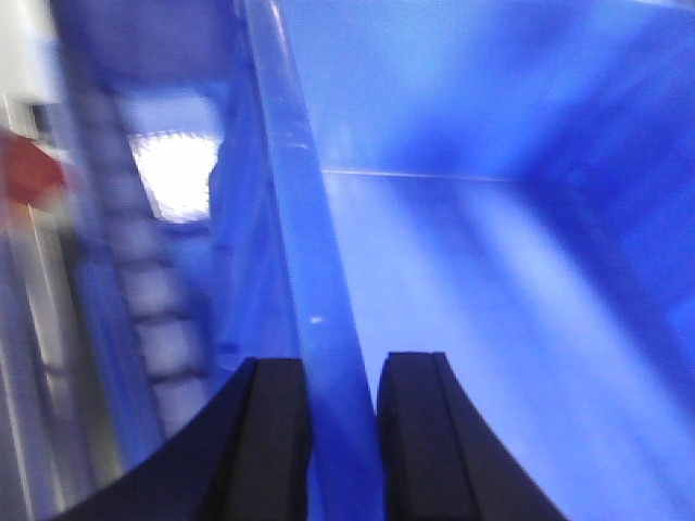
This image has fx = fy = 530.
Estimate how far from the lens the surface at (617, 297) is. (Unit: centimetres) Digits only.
39.3

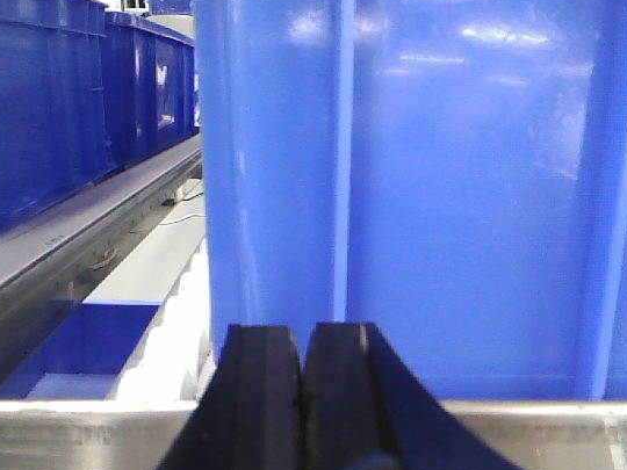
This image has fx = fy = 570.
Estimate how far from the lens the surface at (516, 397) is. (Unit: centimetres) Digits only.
19.8

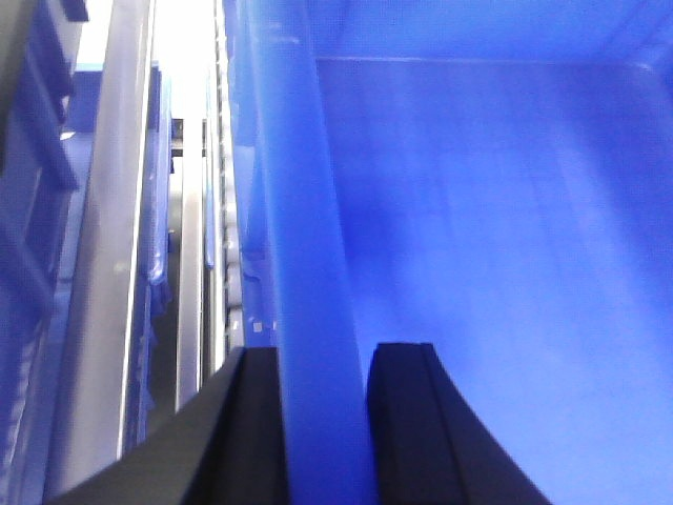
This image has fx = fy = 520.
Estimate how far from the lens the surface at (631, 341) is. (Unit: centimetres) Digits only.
28.9

